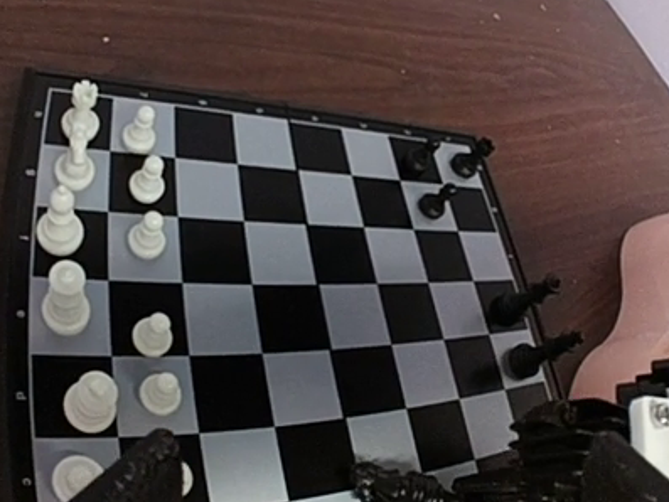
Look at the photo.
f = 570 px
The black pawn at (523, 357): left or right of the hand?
Right.
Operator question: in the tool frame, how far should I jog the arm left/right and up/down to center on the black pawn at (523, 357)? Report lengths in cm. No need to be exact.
Right by 7 cm, down by 12 cm.
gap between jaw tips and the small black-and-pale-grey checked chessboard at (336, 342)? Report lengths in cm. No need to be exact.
16 cm.
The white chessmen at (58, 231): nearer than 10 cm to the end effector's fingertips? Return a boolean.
False
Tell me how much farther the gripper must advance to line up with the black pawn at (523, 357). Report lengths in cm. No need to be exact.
16 cm.
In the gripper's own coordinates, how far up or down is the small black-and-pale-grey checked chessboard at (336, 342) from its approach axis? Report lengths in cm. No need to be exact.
Down by 8 cm.
